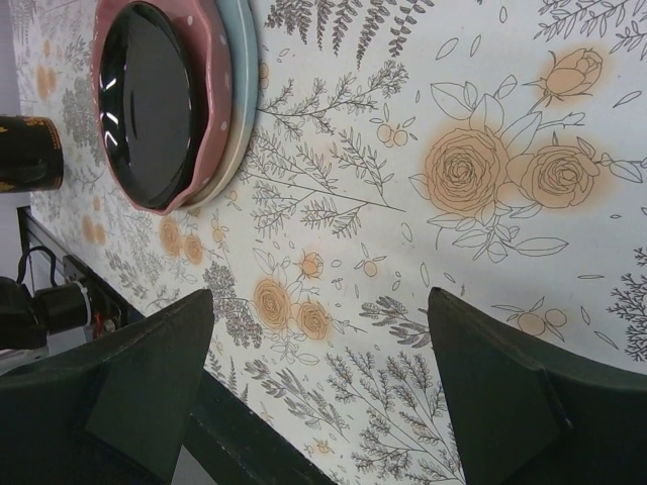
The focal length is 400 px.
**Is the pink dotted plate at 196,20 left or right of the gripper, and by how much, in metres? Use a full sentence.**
The lateral shift required before the jaws line up with the pink dotted plate at 196,20 is 0.085 m left.

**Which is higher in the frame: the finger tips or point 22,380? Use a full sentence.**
The finger tips are higher in the frame.

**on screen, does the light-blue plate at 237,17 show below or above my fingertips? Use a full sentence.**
In the picture, the light-blue plate at 237,17 is above the fingertips.

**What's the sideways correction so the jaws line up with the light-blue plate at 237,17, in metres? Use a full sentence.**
The sideways correction needed to align the end effector with the light-blue plate at 237,17 is 0.056 m left.

